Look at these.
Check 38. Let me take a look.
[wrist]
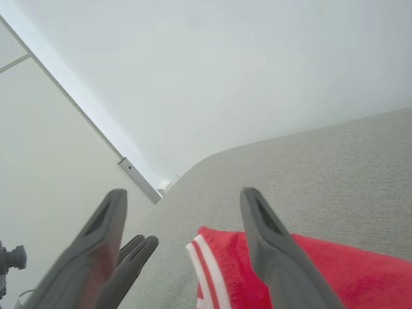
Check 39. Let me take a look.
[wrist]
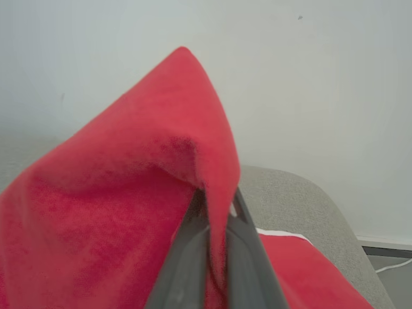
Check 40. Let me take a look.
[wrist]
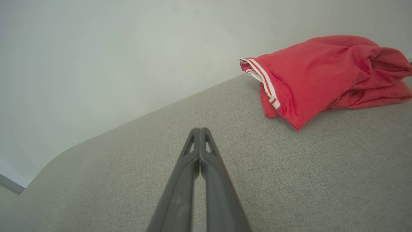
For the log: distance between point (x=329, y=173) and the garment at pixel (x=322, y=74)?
12.6 cm

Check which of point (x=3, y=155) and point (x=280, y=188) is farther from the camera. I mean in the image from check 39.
Point (x=280, y=188)

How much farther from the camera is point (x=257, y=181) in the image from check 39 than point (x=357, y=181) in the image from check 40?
19.1 cm

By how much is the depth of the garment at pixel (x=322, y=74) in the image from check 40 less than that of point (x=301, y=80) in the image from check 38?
34.6 cm

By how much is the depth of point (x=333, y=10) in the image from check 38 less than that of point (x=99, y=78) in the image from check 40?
12.5 cm

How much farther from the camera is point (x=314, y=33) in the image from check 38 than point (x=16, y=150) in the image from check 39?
23.1 cm

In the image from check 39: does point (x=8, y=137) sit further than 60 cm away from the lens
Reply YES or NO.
NO

